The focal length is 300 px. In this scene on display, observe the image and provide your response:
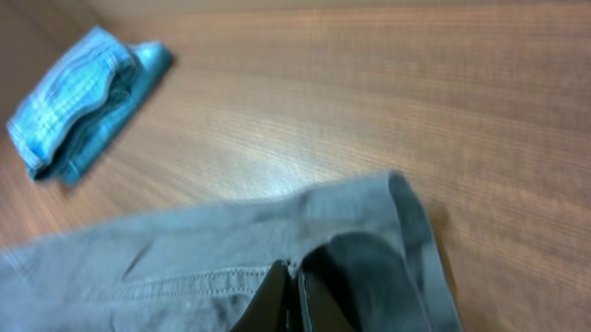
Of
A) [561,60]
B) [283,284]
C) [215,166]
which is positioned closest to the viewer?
[283,284]

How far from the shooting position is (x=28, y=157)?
1.209ft

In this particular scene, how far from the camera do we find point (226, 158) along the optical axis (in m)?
0.268

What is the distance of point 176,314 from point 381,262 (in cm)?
14.4

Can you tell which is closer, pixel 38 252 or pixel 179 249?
pixel 179 249

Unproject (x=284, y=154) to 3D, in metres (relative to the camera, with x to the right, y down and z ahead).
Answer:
(-0.006, -0.009, 0.240)

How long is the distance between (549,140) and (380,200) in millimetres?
95

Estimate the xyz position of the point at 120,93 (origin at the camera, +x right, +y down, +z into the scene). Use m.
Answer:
(-0.222, -0.093, 0.384)

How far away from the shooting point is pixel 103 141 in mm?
376

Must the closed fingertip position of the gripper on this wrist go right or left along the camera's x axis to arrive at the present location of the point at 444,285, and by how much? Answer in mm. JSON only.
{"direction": "right", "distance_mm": 74}

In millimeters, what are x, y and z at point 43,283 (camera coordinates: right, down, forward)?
(-245, 116, 292)

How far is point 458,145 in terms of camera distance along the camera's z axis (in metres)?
0.181

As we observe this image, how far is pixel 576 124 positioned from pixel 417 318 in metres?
0.133

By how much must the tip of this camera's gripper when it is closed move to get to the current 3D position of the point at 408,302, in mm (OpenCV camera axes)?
(58, 33, 52)

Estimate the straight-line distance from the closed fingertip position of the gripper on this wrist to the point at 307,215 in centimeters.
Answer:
10.2

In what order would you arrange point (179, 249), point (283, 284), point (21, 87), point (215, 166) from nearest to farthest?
point (283, 284), point (179, 249), point (215, 166), point (21, 87)

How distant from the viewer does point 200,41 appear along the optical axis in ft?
1.323

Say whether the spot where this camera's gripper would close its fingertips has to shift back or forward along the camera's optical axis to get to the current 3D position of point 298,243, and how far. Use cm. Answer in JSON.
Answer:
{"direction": "forward", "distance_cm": 9.4}

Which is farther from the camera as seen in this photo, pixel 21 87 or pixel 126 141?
pixel 21 87

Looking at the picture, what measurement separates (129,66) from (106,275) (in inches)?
10.33

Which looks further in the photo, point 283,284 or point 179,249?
point 179,249

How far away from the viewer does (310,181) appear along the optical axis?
0.712 ft

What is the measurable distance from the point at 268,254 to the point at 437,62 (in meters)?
0.182

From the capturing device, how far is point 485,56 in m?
0.201

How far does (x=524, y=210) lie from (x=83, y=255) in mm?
350

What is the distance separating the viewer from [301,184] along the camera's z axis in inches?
8.60

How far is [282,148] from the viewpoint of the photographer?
244mm
